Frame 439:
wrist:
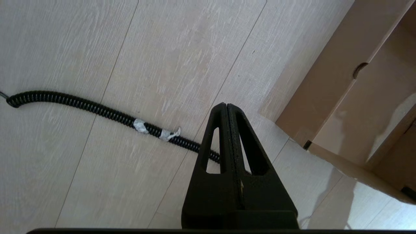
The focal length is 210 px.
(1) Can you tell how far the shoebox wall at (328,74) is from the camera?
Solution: 38.5 cm
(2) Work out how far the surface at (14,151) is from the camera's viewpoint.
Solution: 43.3 cm
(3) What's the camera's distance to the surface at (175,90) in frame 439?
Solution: 42.5 cm
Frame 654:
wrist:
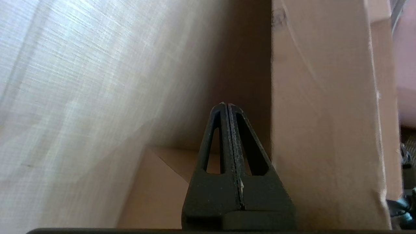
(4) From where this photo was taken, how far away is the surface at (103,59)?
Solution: 14.5 cm
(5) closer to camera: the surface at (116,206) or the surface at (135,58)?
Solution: the surface at (135,58)
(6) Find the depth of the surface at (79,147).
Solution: 15.2 cm
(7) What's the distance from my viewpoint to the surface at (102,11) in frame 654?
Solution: 13.4 cm
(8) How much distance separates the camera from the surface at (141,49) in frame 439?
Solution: 39.3 cm
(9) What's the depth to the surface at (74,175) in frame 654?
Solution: 15.5 cm
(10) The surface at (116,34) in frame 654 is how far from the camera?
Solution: 14.5 cm
